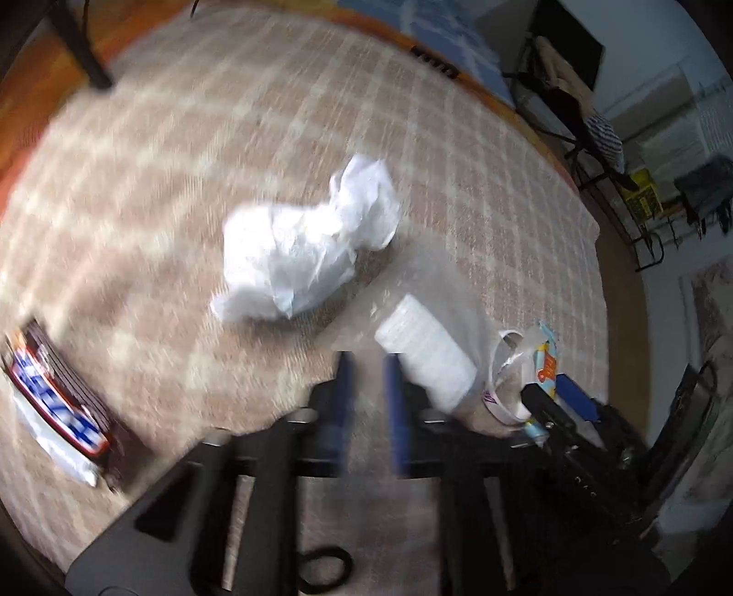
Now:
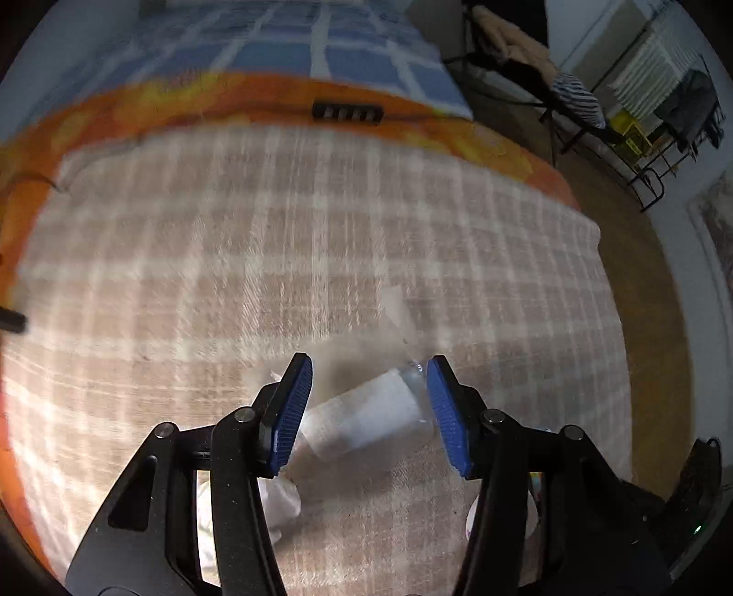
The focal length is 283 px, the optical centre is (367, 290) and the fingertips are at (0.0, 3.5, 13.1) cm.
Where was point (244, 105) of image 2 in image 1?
[363, 26]
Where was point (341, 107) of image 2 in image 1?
[431, 58]
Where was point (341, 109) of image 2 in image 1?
[431, 59]
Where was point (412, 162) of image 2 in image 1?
[475, 107]
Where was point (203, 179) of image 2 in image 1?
[333, 50]
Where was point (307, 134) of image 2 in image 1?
[410, 60]
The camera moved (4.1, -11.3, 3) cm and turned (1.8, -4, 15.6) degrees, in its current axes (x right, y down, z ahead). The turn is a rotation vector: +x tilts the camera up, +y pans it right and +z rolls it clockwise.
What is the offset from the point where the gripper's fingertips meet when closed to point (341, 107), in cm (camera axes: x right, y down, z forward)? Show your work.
Match in image 1: (431, 58)
Lens distortion: too large to triangulate
Depth by eye ≈ 21.5 cm
Right of the camera ≈ -2.4 cm
Down from the camera ≈ -16.3 cm
Offset = (right, down, depth) - fingertips = (-2.4, -16.3, 21.5) - (0.0, 3.5, 13.1) = (-2.4, -19.8, 8.4) cm
Would closing now pinch that exact spot? no
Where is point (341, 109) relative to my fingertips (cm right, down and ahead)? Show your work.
Match in image 1: (431, 59)
Lens distortion: too large to triangulate
Depth by eye ≈ 21.6 cm
Right of the camera ≈ -2.3 cm
Down from the camera ≈ -16.2 cm
Offset = (right, down, depth) - fingertips = (-2.3, -16.2, 21.6) - (0.0, 3.5, 13.1) = (-2.3, -19.7, 8.5) cm
Would closing now pinch that exact spot? no
